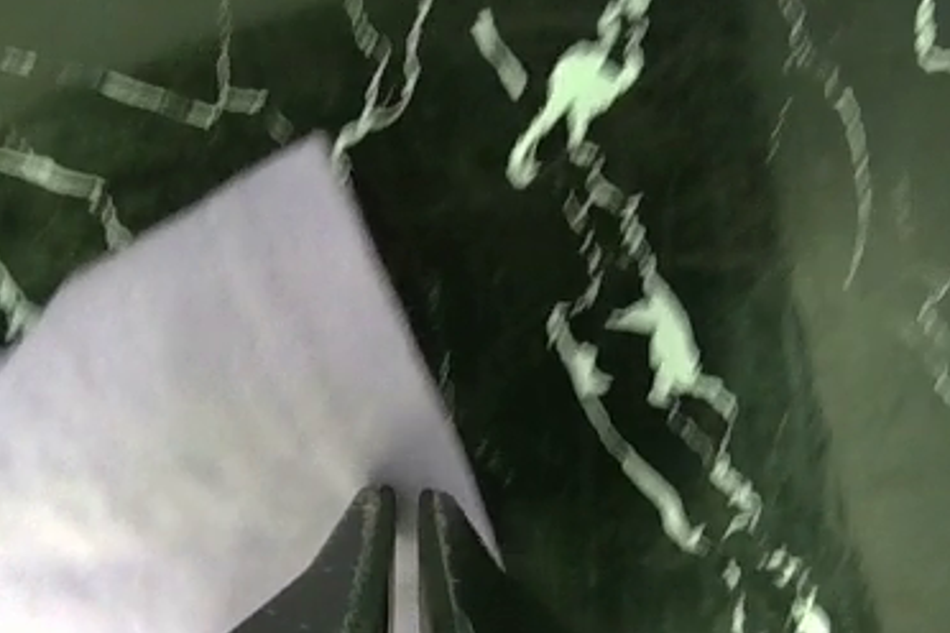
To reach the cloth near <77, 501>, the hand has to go left.
